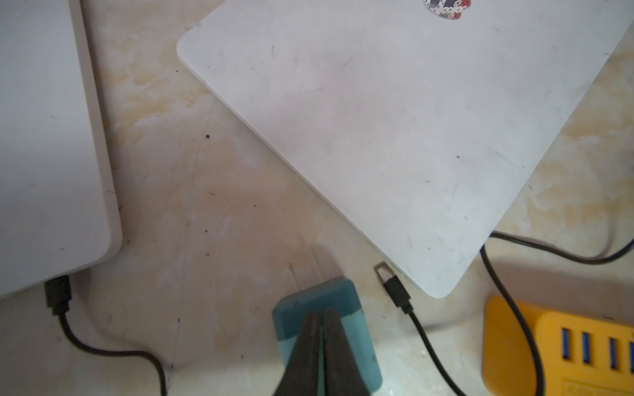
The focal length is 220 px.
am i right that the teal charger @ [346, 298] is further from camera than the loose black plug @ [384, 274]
No.
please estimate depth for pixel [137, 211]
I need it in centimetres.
Roughly 12.9 cm.
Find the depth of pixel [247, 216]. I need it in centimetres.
Roughly 13.2 cm.
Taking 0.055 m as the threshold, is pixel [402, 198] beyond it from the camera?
Yes.
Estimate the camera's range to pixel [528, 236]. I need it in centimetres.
Roughly 13.7 cm.
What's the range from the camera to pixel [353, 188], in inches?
Roughly 4.9 in.
